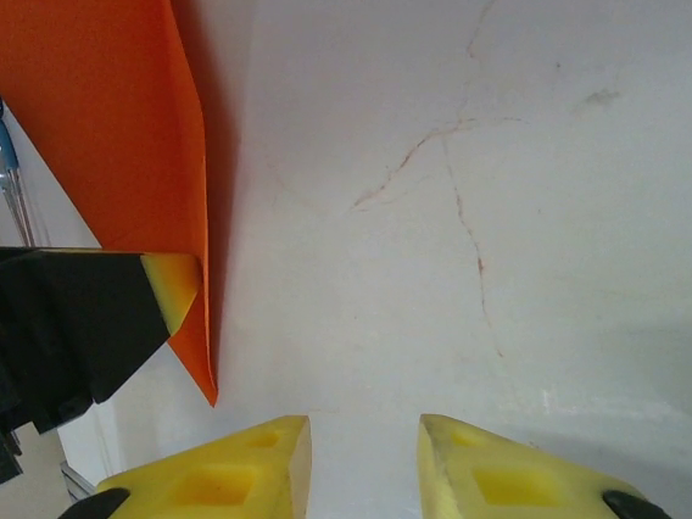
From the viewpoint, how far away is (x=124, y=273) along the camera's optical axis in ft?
0.595

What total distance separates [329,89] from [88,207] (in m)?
0.130

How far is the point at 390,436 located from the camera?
158 millimetres

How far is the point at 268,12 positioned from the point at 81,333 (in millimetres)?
127

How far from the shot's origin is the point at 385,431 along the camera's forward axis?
159 mm

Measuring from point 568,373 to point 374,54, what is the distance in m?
0.094

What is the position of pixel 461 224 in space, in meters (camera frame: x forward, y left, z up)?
(0.121, -0.029, 0.009)

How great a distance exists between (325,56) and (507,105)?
0.060 meters

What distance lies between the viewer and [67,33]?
0.634ft

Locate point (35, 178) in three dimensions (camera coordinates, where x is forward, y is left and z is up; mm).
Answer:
(407, 261, 68)

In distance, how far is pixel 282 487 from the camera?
67 millimetres

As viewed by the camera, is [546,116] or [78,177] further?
[78,177]

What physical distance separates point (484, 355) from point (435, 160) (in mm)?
52

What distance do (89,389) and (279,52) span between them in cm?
13.7

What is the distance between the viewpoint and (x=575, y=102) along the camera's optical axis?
0.095 m

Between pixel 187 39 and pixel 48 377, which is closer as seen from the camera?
pixel 48 377

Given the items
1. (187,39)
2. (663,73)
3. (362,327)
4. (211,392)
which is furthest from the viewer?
(211,392)

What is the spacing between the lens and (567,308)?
10.6 centimetres

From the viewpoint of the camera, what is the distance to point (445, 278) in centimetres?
12.8

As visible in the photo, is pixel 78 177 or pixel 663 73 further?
pixel 78 177

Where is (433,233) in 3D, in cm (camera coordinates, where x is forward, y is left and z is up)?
(12.8, -2.3, 0.7)

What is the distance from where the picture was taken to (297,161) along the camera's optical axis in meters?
0.160

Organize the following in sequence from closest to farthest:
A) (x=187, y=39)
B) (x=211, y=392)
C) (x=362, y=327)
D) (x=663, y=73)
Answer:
(x=663, y=73) → (x=362, y=327) → (x=187, y=39) → (x=211, y=392)
